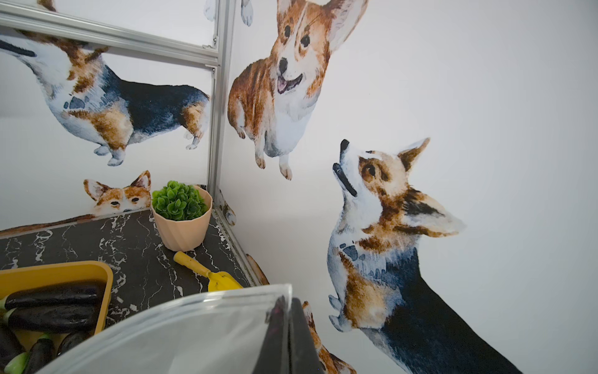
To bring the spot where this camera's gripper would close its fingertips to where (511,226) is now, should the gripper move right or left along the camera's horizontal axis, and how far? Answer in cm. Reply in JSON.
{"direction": "right", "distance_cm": 19.8}

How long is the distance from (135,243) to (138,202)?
0.496 feet

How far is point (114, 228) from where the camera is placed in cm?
54.7

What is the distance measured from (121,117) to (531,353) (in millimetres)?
748

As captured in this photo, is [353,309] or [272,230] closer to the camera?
[353,309]

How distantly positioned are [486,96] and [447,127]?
36 mm

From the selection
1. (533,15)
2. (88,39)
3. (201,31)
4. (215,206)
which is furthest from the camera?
(215,206)

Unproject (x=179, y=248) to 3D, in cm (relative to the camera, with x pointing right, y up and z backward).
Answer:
(-27.9, -13.7, -52.6)

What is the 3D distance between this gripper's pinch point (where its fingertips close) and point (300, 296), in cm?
39.5

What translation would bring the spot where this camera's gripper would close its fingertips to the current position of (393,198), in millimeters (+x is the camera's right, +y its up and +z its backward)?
(129, 41, -168)

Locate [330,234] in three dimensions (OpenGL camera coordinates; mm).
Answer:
(69, -72, -357)

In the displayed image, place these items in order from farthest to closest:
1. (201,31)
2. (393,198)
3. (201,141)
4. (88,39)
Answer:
(201,141)
(201,31)
(88,39)
(393,198)

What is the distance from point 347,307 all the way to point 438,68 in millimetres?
333

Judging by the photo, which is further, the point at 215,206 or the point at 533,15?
the point at 215,206

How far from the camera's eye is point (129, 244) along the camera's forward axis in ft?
1.714

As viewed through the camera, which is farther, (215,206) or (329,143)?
(215,206)

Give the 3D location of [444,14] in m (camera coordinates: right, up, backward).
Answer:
(0.150, 0.158, -0.202)

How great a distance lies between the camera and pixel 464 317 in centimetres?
22.1

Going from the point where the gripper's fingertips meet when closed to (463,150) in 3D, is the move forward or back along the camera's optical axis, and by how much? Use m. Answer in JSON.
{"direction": "forward", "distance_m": 0.110}

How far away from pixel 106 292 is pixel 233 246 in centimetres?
28.4

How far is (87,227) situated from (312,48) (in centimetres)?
65.6

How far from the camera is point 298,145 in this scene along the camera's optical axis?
387 mm

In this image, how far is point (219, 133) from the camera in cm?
63.2

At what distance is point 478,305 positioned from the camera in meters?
0.211

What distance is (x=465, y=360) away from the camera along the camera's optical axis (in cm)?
22.5

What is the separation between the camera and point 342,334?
1.211 ft

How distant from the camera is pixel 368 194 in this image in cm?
28.9
